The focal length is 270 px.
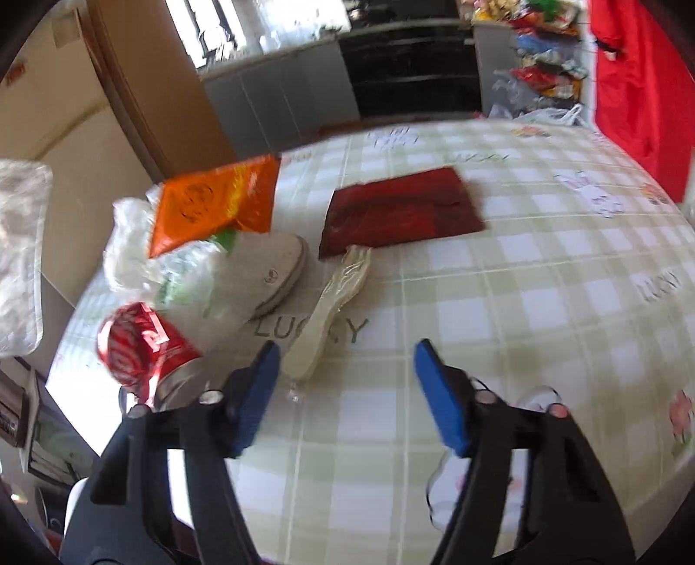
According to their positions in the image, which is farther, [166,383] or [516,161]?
[516,161]

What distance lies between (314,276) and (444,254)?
114 millimetres

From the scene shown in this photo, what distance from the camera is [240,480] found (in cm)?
13.1

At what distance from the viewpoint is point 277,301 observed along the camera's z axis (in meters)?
0.220

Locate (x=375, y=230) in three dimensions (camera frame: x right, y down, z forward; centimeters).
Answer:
(2.4, -4.3, 23.6)

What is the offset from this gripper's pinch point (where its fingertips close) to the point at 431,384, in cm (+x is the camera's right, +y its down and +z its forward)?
(3.1, 0.5, -3.5)

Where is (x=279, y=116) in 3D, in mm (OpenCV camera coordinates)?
(-413, -972, 1361)

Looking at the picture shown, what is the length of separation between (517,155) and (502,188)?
0.104m

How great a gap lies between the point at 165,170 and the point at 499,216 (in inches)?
37.29

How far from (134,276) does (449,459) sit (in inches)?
10.95

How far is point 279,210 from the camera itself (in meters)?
0.331

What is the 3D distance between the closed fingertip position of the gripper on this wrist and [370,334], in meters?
0.058

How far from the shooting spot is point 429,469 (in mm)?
117

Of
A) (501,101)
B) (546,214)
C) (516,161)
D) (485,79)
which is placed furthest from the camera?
(485,79)

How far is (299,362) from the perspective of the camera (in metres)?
0.177

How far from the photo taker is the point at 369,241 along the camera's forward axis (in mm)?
237

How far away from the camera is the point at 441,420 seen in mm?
80

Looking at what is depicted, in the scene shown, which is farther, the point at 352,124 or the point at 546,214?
the point at 352,124

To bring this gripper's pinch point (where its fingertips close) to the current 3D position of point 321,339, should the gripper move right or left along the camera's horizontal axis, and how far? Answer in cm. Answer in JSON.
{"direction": "left", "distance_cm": 2.0}

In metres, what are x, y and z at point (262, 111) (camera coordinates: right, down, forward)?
(-0.470, -0.914, 1.210)

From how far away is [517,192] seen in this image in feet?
0.800

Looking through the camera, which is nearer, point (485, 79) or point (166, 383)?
point (166, 383)

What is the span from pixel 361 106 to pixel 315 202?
182.2 centimetres

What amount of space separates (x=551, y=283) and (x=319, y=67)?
80.03 inches

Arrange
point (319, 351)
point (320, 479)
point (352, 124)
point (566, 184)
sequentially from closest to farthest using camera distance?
point (320, 479), point (319, 351), point (566, 184), point (352, 124)

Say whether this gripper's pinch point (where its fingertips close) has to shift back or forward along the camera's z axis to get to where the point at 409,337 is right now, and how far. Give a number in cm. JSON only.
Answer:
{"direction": "forward", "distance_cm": 4.7}

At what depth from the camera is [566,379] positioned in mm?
121
